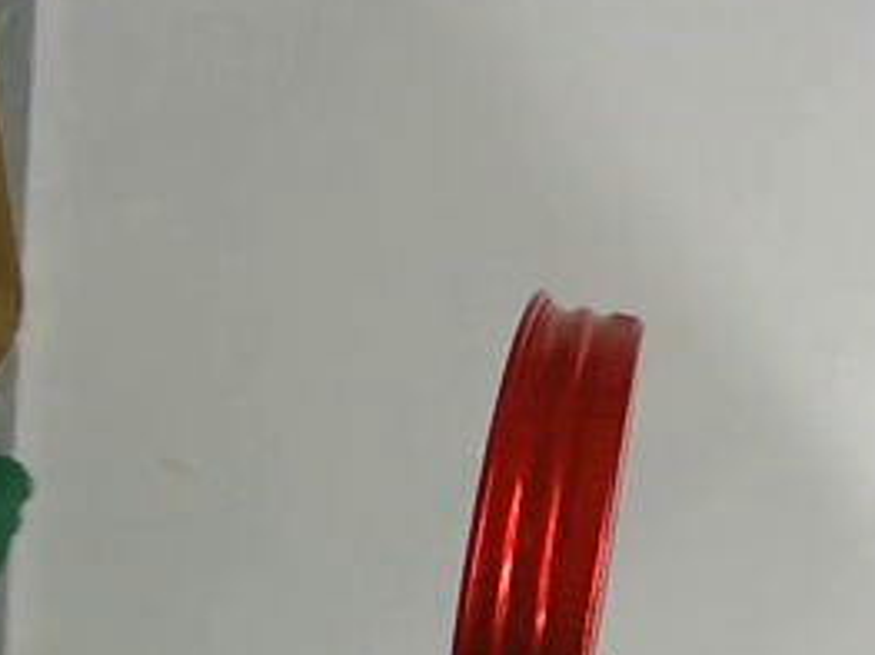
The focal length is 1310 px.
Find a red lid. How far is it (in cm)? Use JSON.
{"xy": [540, 517], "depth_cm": 13.3}
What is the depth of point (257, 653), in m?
0.757
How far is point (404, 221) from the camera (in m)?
0.610
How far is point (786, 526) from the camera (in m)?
0.671
